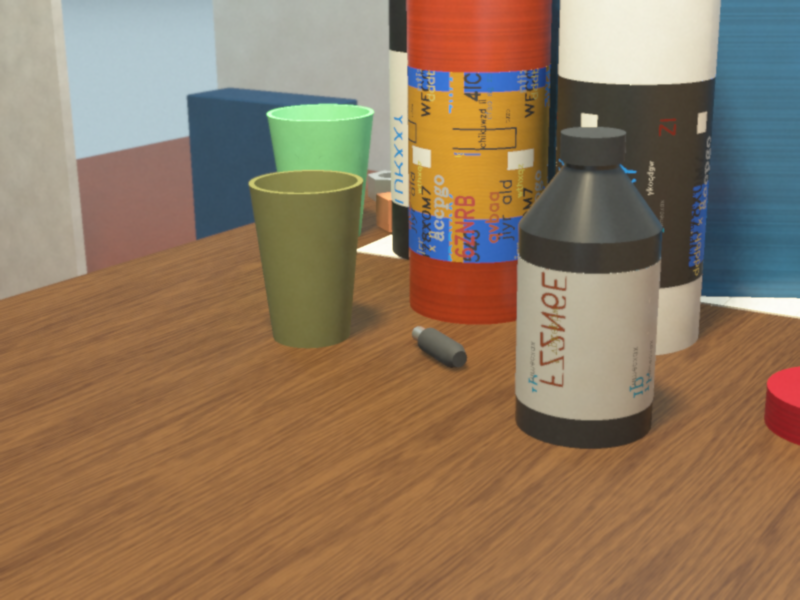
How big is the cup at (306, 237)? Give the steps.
Real span ≈ 11.0 cm
Opposite edges: (306, 170), (306, 347)
Span in the image = 347 - 170 = 177 px
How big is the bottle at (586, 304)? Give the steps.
Real span ≈ 15.2 cm
Opposite edges: (579, 448), (595, 127)
Span in the image = √((595 - 579)² + (448 - 127)²) = 321 px
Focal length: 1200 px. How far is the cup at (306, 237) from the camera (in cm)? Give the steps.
Depth = focal length × real span / span in the image = 1200 × 11.0 / 177 = 74.6 cm
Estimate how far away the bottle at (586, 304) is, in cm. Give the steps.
Depth = focal length × real span / span in the image = 1200 × 15.2 / 321 = 56.8 cm
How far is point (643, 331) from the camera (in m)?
0.56
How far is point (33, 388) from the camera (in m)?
0.65
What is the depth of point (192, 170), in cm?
326.0
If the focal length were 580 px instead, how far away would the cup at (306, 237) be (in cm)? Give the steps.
Depth = focal length × real span / span in the image = 580 × 11.0 / 177 = 36.0 cm
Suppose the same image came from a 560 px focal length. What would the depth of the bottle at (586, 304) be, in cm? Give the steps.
Depth = focal length × real span / span in the image = 560 × 15.2 / 321 = 26.5 cm
